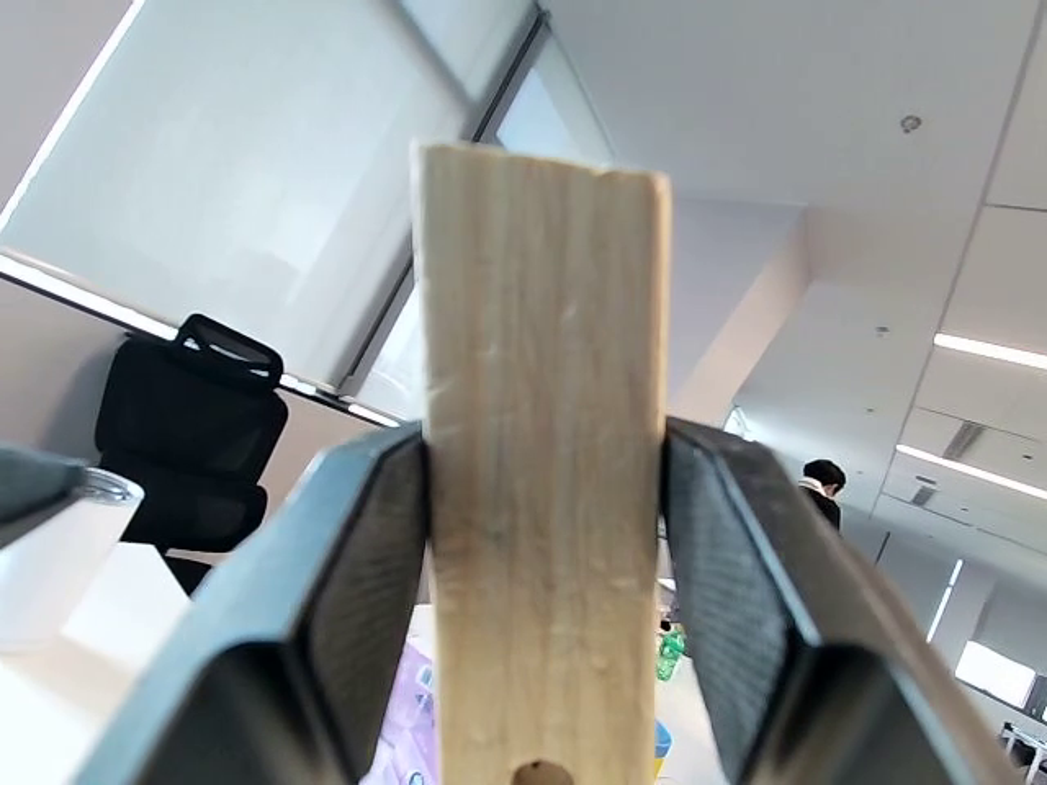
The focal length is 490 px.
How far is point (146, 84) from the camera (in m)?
1.265
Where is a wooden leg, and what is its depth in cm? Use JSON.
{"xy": [543, 254], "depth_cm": 8.2}
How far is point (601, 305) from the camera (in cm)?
8.3
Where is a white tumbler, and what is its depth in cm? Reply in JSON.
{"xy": [49, 565], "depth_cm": 45.6}
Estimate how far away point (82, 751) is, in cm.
40.6
